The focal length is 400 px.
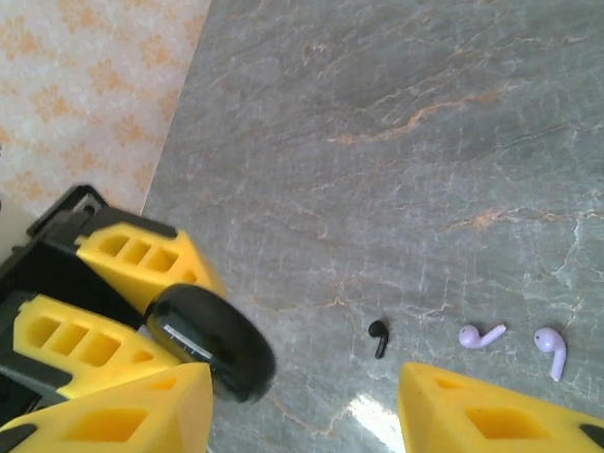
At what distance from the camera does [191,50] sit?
29.03 inches

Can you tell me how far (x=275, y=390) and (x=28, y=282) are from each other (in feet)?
1.027

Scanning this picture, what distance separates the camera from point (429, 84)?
1.172 feet

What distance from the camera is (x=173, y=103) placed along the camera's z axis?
29.61 inches

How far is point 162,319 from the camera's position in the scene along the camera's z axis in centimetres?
12.5

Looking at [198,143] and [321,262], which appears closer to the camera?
[321,262]

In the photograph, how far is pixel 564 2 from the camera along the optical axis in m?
0.293

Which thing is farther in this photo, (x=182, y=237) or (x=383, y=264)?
(x=383, y=264)

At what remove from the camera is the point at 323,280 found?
0.402 meters

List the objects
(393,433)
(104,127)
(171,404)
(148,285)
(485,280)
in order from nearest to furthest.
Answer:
(171,404) < (148,285) < (485,280) < (393,433) < (104,127)

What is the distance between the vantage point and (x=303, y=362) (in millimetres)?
402

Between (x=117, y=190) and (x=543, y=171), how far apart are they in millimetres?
687

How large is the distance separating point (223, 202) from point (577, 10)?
411 millimetres

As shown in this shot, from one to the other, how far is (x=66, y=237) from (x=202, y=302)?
74 millimetres

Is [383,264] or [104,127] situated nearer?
[383,264]

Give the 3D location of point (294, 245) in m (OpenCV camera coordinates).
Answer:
(-0.008, 0.021, 0.437)

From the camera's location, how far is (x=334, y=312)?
1.264 feet

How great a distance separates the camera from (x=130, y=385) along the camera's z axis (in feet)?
0.253

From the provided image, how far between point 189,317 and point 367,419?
0.907 feet

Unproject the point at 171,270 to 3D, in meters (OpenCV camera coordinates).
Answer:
(-0.049, 0.016, 0.150)

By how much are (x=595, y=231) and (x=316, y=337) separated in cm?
24.8

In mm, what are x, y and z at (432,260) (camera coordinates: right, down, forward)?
(107, 28, 329)

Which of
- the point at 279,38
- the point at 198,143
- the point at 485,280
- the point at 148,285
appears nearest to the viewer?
the point at 148,285
